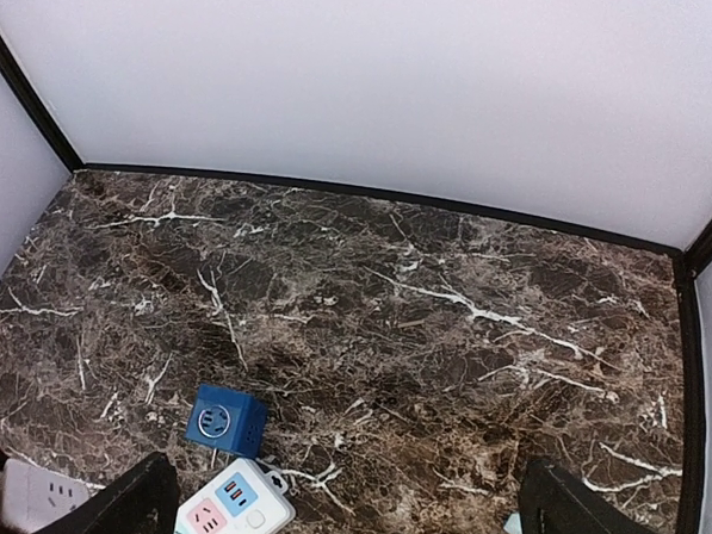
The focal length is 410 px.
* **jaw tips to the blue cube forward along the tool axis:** 8 inches
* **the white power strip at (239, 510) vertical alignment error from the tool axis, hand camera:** down 10 inches
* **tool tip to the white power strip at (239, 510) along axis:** 6 inches
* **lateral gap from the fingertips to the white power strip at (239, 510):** left 4 inches
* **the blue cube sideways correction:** left 4 inches
